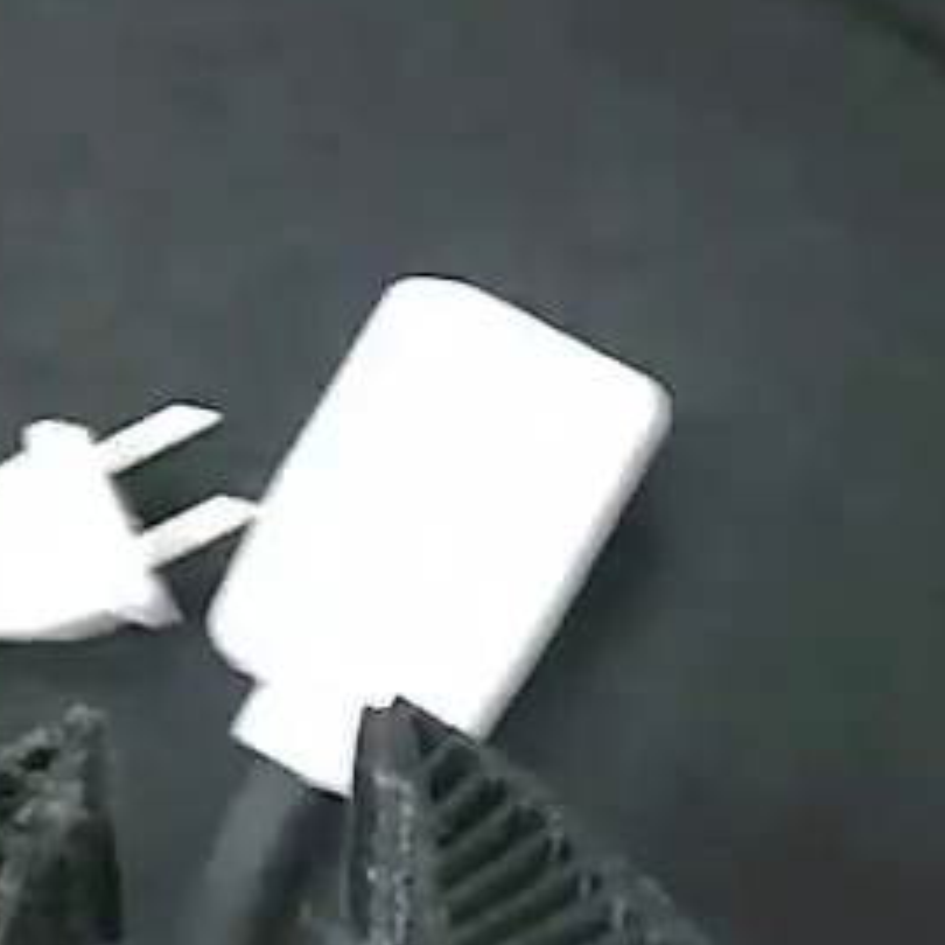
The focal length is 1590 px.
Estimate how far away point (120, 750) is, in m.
0.193
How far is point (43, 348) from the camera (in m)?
0.208
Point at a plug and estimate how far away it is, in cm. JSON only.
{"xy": [40, 554], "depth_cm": 18.9}
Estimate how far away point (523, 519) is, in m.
0.176
